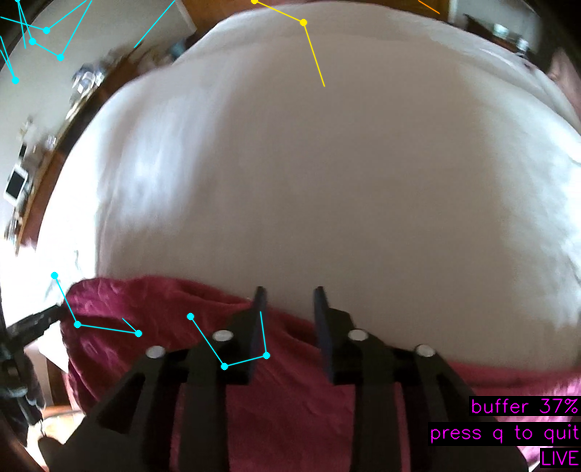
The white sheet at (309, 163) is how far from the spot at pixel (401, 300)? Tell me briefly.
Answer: The distance is about 15.2 centimetres.
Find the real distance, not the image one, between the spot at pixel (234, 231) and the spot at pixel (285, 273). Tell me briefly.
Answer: 6.7 centimetres
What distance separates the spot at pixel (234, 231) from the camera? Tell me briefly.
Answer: Roughly 21.8 centimetres.
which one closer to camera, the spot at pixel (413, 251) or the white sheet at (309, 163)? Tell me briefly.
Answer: Pretty sure it's the spot at pixel (413, 251).
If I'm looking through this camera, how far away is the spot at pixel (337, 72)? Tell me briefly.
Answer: About 22.2 centimetres from the camera.
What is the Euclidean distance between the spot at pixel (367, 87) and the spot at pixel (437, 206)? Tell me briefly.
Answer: Estimated: 15.9 centimetres.
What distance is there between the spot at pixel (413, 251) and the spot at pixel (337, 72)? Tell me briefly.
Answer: Roughly 23.2 centimetres.
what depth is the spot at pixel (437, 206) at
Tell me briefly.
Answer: The depth is 17.2 centimetres.
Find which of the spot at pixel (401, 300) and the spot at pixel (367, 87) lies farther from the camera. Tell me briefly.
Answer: Looks like the spot at pixel (367, 87).
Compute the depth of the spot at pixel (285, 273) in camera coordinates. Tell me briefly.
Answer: Estimated at 19.7 centimetres.
